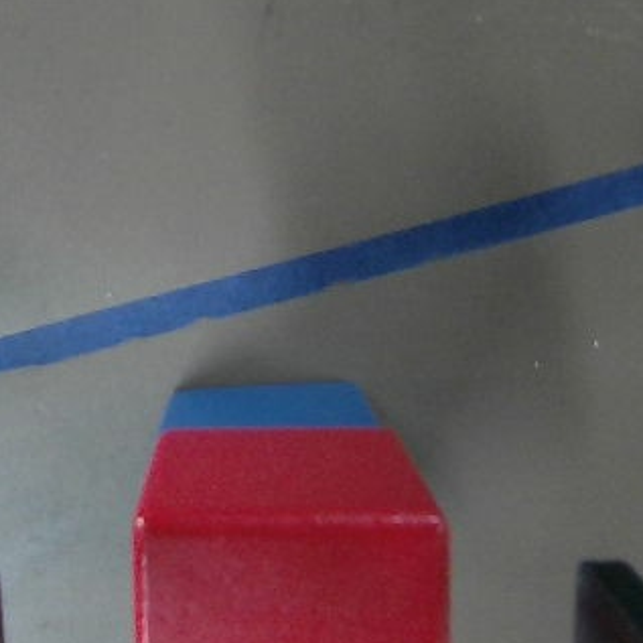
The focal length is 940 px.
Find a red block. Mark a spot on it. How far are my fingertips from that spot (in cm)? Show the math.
Where the fingertips would meet: at (282, 587), depth ≈ 16.0 cm
Red block: at (293, 546), depth ≈ 14.5 cm
Forward = object depth - fingertip depth = 14.5 - 16.0 = -1.5 cm
Right of the fingertips ≈ 0.1 cm
Down from the fingertips ≈ -1.2 cm
Distance = √(forward² + right² + down²) = √((-1.5)² + 0.1² + (-1.2)²) = 1.9 cm
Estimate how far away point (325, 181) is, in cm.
23.5
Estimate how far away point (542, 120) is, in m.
0.232
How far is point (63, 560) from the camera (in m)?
0.247
